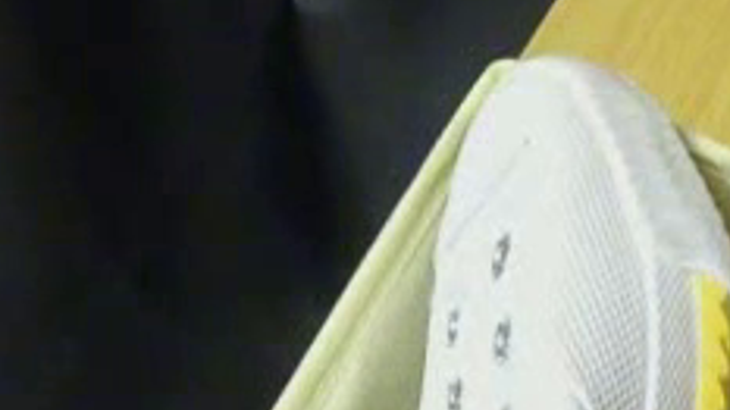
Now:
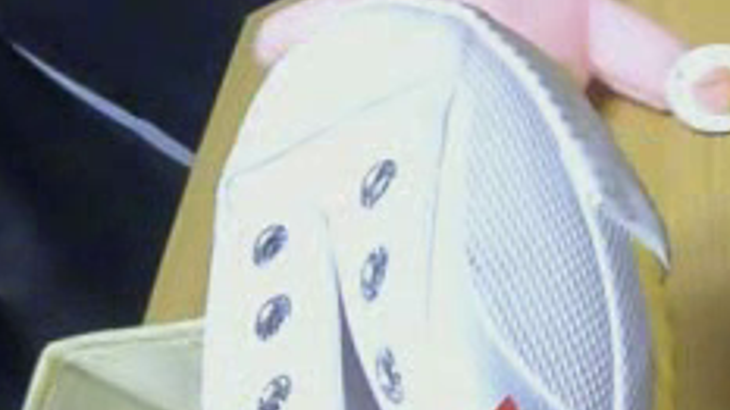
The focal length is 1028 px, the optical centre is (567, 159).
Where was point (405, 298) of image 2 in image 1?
moved
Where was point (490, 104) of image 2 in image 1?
moved
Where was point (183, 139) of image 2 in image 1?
out of view
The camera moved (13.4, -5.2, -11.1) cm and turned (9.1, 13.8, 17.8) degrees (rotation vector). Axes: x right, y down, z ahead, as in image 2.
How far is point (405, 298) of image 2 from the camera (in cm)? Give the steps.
In image 1: it moved, so can't triangulate
Estimated depth: about 14.1 cm
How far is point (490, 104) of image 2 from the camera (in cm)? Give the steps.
In image 1: it moved, so can't triangulate
Estimated depth: about 15.3 cm
